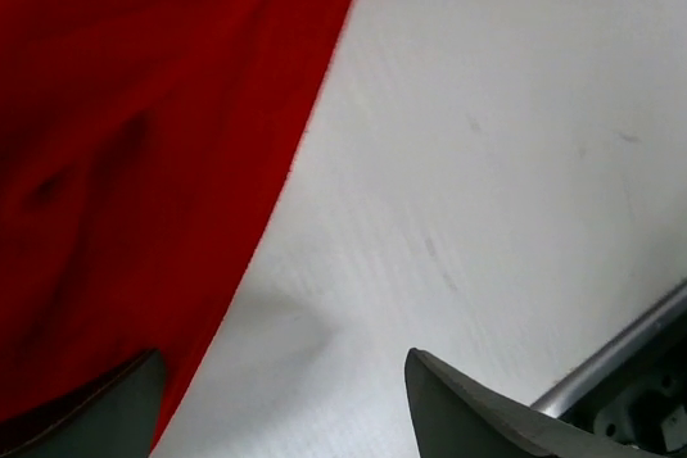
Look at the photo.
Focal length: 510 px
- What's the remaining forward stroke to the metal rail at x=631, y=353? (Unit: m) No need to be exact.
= 0.05
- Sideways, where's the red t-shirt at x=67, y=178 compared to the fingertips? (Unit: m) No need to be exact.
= left: 0.06
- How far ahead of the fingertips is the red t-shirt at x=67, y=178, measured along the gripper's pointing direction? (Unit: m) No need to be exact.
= 0.03
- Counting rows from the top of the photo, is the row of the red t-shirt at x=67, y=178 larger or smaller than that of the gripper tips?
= smaller
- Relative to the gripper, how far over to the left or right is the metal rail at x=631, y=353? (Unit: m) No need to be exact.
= right: 0.17
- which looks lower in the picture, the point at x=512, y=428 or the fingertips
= the point at x=512, y=428
